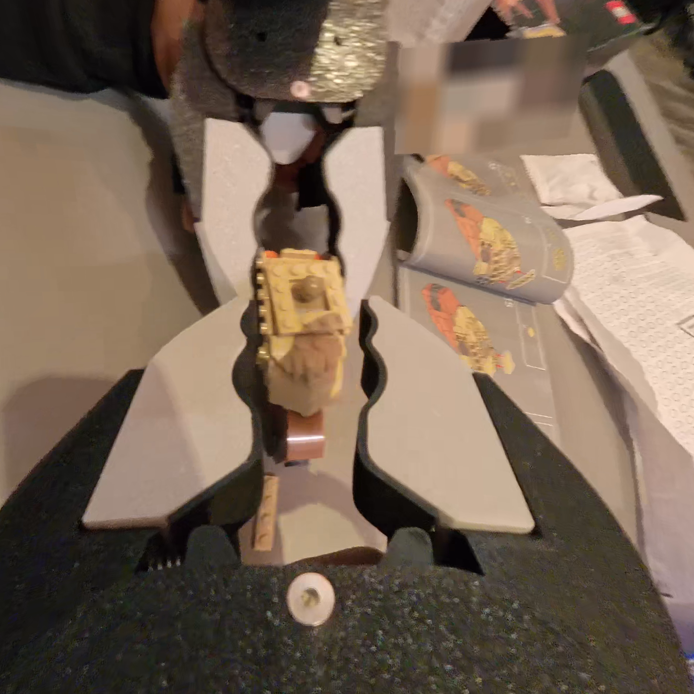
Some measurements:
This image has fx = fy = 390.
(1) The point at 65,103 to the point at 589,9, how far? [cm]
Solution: Measured point to point, the point at 65,103 and the point at 589,9 are 48.6 cm apart.
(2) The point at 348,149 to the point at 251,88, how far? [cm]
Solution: Measured point to point, the point at 348,149 and the point at 251,88 are 4.6 cm apart.
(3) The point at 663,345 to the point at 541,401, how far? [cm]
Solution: Measured point to point, the point at 663,345 and the point at 541,401 are 11.5 cm apart.
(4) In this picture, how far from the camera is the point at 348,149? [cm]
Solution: The z-distance from the camera to the point at 348,149 is 16.6 cm.
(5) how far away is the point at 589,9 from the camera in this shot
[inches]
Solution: Seen from the camera, the point at 589,9 lies at a depth of 15.7 in.
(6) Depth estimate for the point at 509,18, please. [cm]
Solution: The camera is separated from the point at 509,18 by 31.3 cm.
